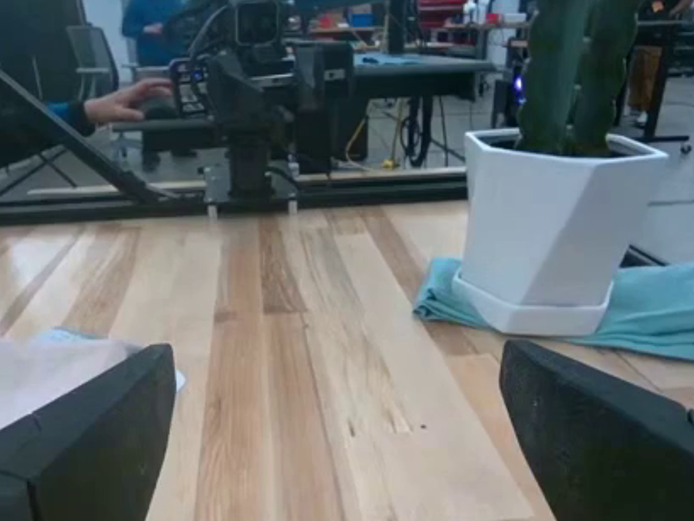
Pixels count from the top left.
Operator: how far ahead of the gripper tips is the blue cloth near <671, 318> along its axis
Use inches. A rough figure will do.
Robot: 11
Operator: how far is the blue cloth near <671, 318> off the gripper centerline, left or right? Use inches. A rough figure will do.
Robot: 11 right
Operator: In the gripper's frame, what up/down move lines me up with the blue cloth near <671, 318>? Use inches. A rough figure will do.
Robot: 5 down
